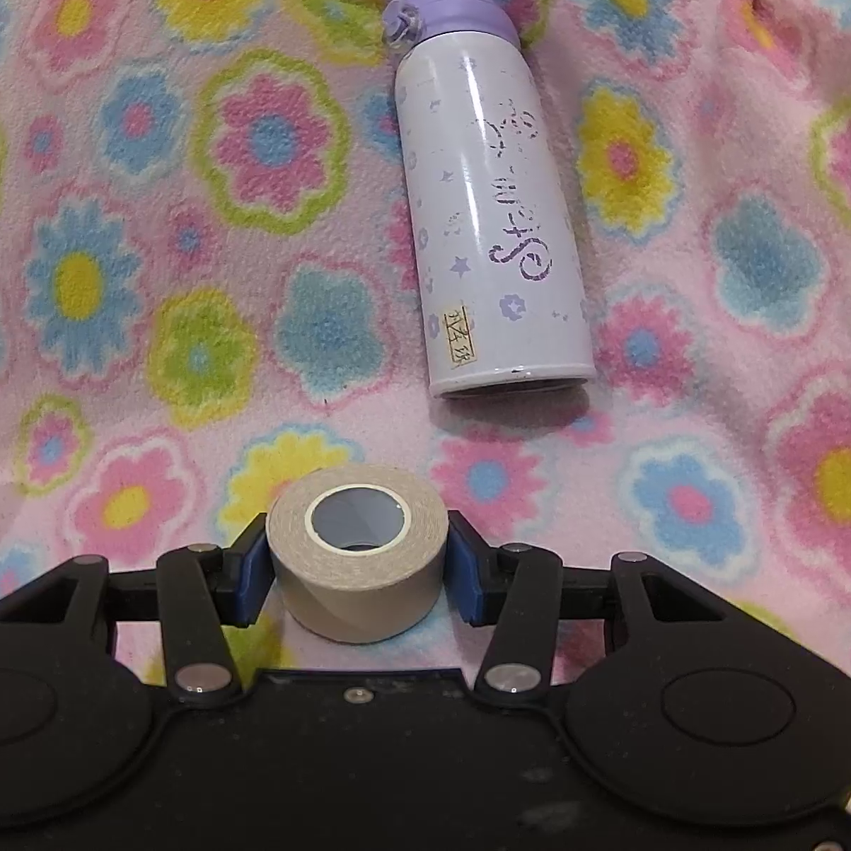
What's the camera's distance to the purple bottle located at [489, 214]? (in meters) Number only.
0.172
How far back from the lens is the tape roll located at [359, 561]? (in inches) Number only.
4.4
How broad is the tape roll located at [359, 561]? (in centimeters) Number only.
3.9
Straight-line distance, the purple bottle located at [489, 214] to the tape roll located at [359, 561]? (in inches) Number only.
4.9
